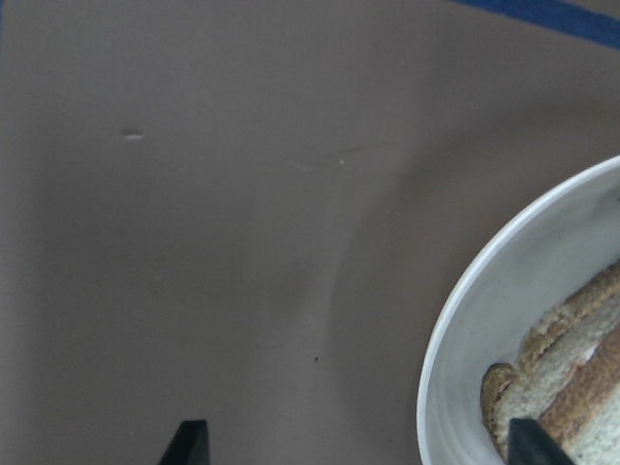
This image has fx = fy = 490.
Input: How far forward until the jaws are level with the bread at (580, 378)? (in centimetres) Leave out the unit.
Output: 2.4
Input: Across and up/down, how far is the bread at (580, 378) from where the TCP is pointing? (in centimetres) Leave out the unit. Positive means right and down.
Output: +8.7, -0.9
